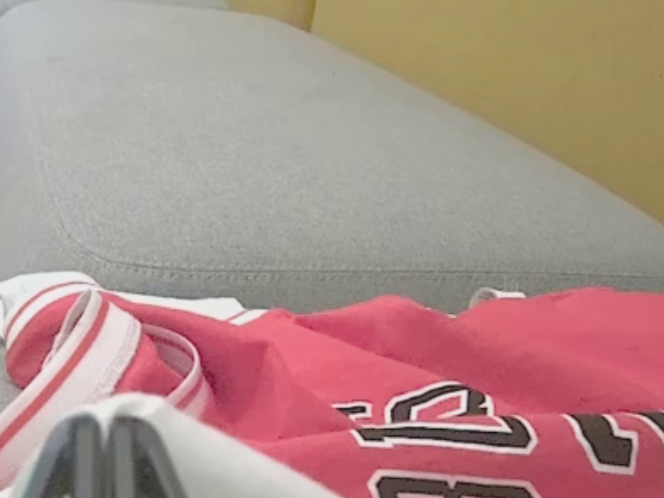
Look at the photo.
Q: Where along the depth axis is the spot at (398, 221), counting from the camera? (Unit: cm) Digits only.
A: 66.1
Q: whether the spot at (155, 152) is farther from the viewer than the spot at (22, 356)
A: Yes.
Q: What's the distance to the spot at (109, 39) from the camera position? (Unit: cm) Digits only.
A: 108.9
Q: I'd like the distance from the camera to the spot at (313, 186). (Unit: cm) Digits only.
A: 67.7
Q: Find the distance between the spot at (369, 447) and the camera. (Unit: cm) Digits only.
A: 25.8
